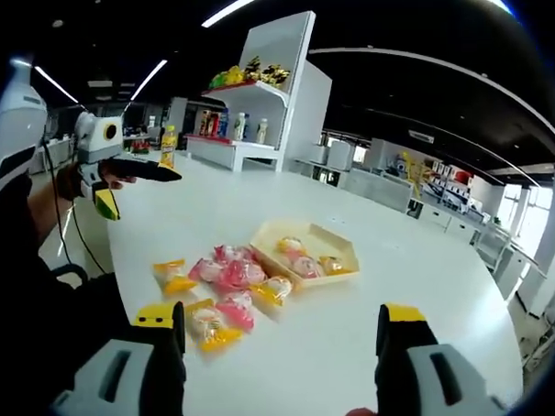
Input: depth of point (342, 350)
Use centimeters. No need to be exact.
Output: 18 cm.
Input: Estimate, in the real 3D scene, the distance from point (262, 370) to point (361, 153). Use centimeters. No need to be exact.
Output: 655 cm.
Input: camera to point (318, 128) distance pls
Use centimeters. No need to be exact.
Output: 335 cm.
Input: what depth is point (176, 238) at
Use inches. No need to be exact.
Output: 13 in.
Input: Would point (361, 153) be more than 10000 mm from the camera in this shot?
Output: No.
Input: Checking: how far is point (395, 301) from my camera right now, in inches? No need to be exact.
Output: 11 in.
